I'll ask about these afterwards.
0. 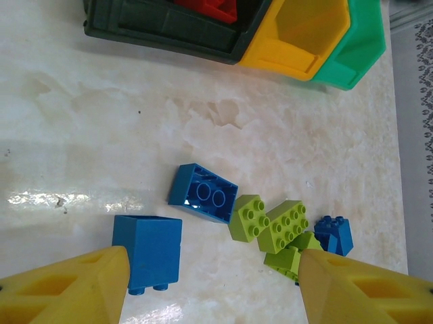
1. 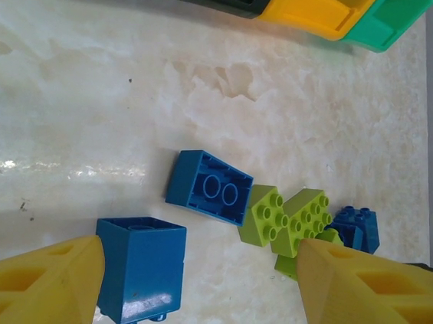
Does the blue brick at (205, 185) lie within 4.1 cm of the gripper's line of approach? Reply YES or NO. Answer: YES.
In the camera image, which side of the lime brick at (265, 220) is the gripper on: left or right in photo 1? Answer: left
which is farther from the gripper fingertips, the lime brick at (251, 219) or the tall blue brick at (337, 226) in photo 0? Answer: tall blue brick
